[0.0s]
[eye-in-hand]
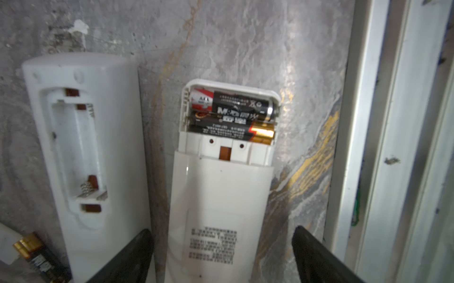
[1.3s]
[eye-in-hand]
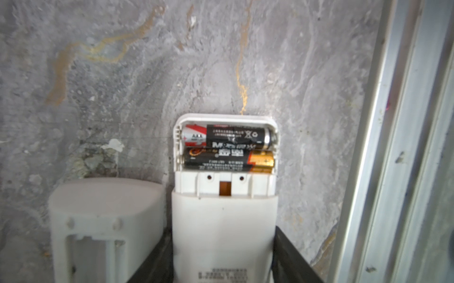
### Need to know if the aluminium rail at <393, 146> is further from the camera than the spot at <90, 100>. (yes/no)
Yes.

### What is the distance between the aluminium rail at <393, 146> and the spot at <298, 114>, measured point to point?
Around 71 millimetres.

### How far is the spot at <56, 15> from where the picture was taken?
Around 77 millimetres.

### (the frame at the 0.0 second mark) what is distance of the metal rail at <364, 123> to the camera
Around 91 millimetres.

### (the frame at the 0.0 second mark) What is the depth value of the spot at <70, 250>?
Around 93 millimetres.

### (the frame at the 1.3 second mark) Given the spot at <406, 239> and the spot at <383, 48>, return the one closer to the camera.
The spot at <383, 48>.

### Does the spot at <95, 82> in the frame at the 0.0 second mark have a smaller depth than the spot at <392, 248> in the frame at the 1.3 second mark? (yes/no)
Yes.

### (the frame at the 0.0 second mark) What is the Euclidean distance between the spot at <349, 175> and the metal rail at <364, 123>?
Around 30 millimetres.

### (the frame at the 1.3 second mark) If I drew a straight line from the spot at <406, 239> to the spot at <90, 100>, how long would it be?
Around 224 millimetres.

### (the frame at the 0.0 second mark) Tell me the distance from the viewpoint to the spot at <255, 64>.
Around 86 millimetres.

